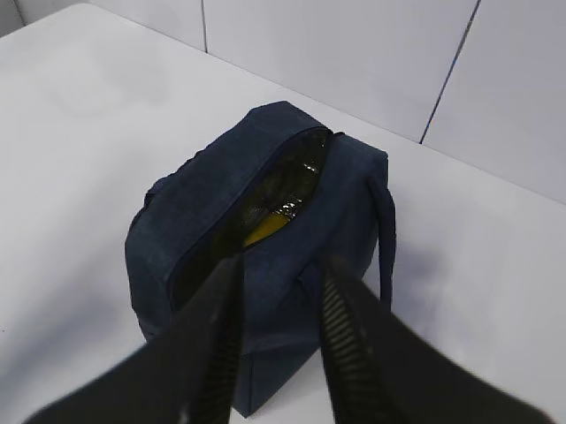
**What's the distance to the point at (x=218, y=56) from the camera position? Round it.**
Around 76 cm.

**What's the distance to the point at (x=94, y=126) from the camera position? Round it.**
Around 63 cm.

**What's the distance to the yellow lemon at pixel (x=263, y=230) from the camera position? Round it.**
Around 32 cm.

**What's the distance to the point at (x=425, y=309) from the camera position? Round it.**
Around 47 cm.

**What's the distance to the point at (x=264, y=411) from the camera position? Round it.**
Around 41 cm.

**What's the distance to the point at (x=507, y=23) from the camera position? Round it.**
Around 48 cm.

